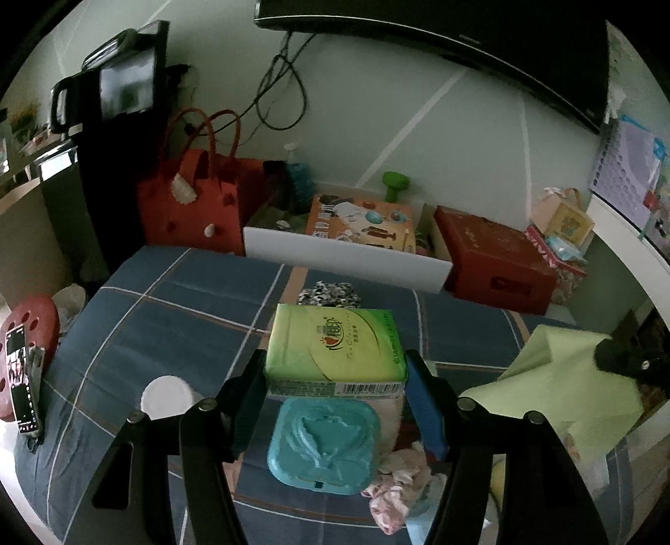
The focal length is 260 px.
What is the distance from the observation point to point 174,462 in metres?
0.187

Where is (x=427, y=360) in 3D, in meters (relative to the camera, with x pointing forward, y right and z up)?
(0.331, 0.130, -0.099)

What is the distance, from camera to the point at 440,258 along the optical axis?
52.6 centimetres

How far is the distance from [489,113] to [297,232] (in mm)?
615

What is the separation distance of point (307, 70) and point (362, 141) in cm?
25.5

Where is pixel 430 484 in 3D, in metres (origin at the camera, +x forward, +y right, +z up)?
(0.177, 0.090, -0.182)

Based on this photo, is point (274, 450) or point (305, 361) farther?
point (274, 450)

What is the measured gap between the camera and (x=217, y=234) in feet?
1.605

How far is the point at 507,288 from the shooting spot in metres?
0.521

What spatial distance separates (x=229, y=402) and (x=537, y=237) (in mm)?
879

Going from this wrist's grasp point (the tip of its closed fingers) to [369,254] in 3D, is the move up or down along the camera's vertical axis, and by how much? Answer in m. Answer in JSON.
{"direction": "up", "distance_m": 0.096}

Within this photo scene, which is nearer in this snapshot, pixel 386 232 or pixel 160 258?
pixel 160 258

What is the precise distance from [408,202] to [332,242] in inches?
14.51

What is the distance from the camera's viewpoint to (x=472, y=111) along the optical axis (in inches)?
19.43

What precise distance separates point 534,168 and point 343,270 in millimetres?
684

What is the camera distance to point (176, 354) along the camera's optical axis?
0.281m

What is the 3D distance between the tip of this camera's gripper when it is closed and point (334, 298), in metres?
0.230

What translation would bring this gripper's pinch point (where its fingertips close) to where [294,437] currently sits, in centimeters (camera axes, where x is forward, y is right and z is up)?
(3.8, -2.9, -7.6)

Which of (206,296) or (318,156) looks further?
(318,156)

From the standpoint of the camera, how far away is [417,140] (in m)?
0.582

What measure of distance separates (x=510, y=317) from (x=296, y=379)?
0.489 metres

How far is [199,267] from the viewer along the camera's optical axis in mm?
414

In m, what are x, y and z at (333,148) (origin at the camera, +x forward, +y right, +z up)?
(0.627, -0.001, 0.379)

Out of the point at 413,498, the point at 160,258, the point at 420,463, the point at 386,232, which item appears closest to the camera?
the point at 413,498

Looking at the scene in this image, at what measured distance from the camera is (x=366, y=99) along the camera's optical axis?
1.735 ft

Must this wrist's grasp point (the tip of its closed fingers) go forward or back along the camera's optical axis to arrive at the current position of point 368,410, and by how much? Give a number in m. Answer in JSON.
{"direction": "forward", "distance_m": 0.062}

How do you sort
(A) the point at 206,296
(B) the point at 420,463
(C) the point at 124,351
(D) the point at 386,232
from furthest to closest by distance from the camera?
(D) the point at 386,232
(A) the point at 206,296
(C) the point at 124,351
(B) the point at 420,463
